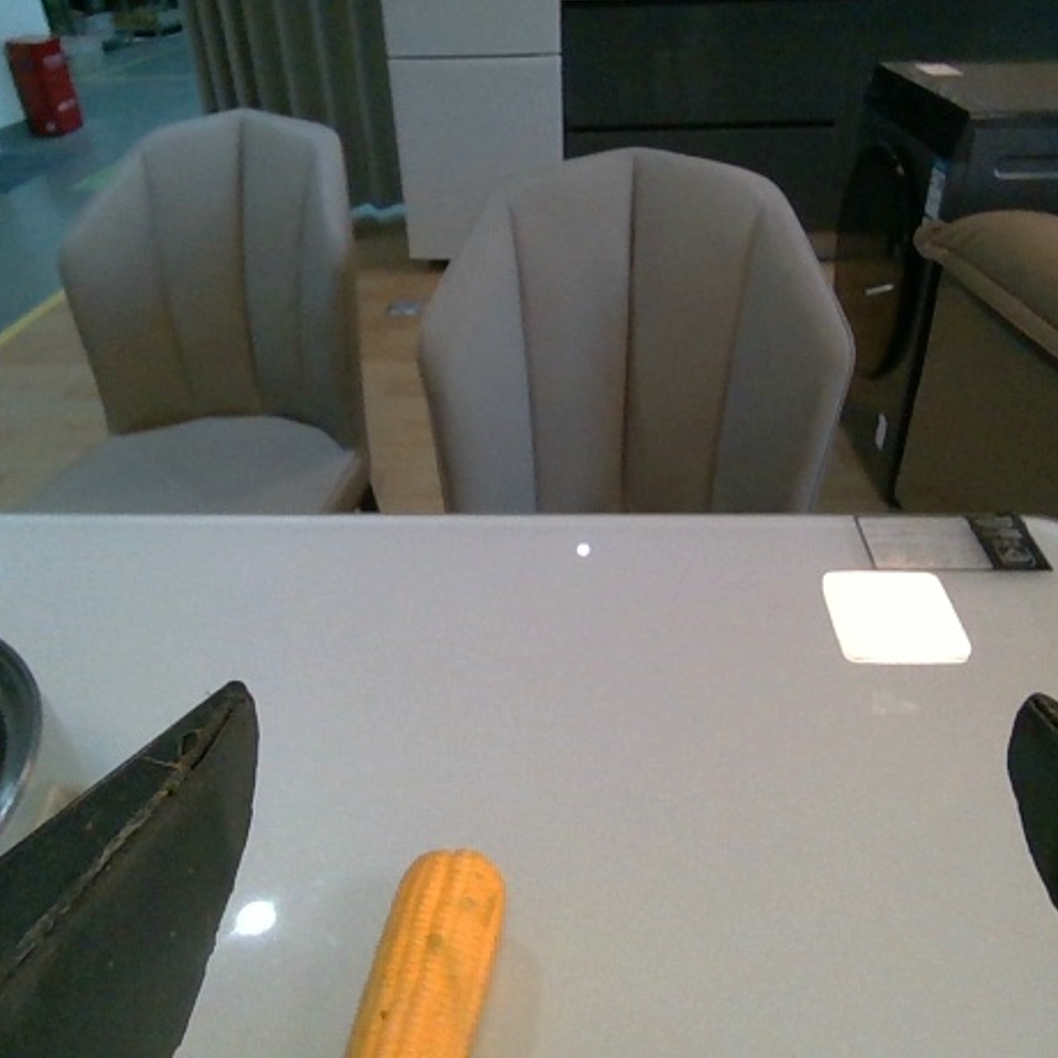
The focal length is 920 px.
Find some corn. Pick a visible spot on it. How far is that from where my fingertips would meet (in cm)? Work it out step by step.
Where the fingertips would meet: at (629, 722), depth ≈ 10.0 cm
Corn: at (442, 932), depth ≈ 38.7 cm
Ahead = object depth - fingertip depth = 38.7 - 10.0 = 28.7 cm
Right of the fingertips ≈ -5.6 cm
Down from the fingertips ≈ 15.4 cm
Distance = √(ahead² + right² + down²) = √(28.7² + (-5.6)² + 15.4²) = 33.0 cm
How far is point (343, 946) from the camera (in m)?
0.441
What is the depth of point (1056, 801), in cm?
9.2
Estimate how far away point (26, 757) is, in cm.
37.4
